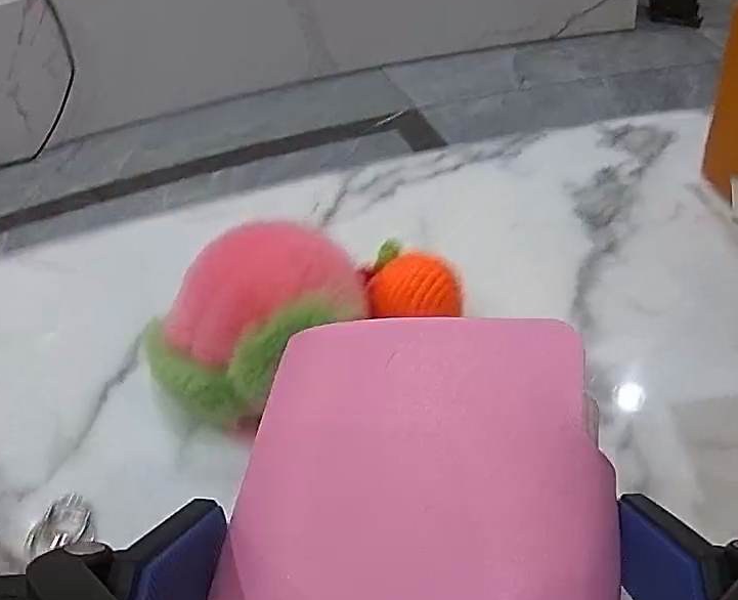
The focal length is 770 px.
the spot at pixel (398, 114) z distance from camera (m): 1.333
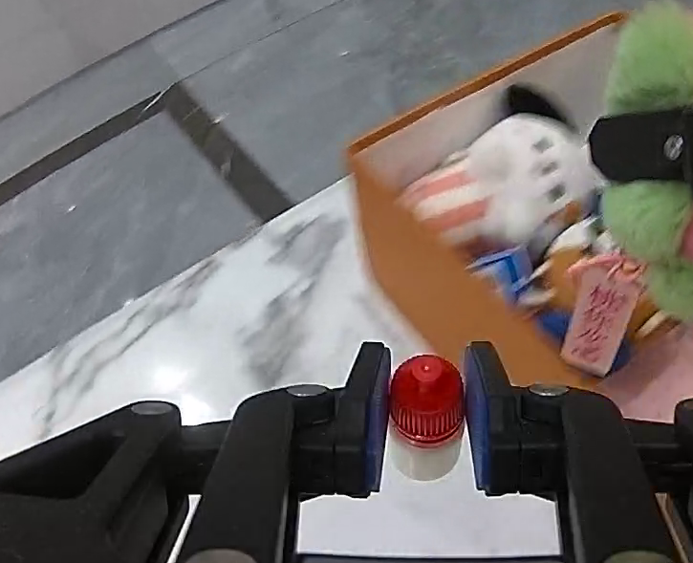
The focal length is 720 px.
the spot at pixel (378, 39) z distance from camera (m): 1.270
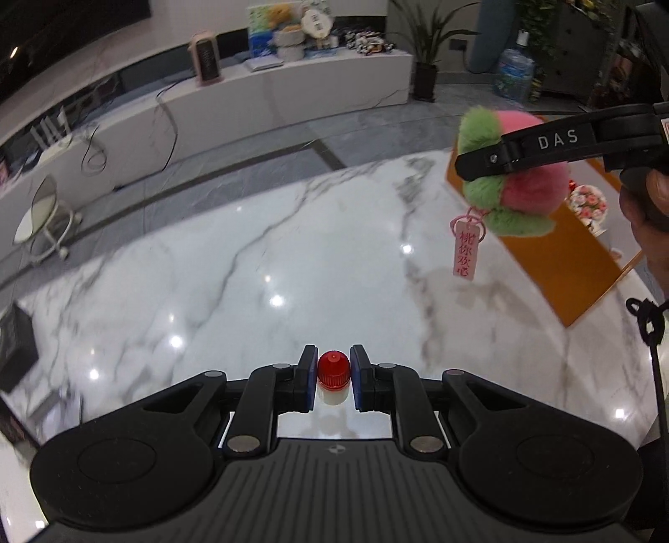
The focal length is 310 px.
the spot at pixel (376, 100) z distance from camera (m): 1.421
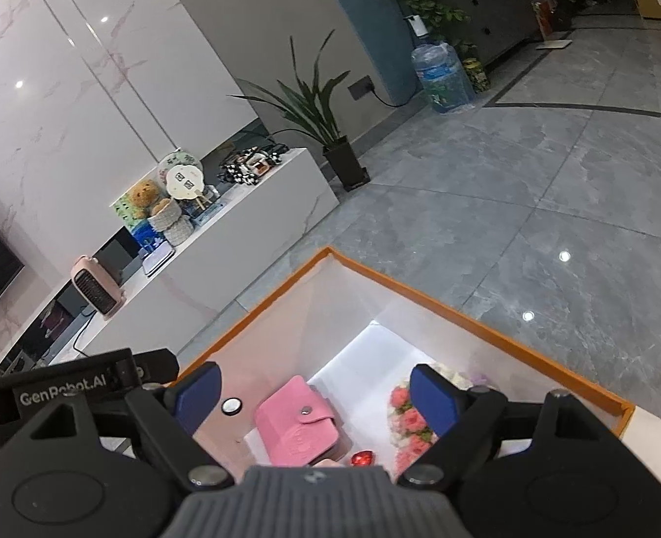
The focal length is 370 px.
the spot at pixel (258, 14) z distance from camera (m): 1.435
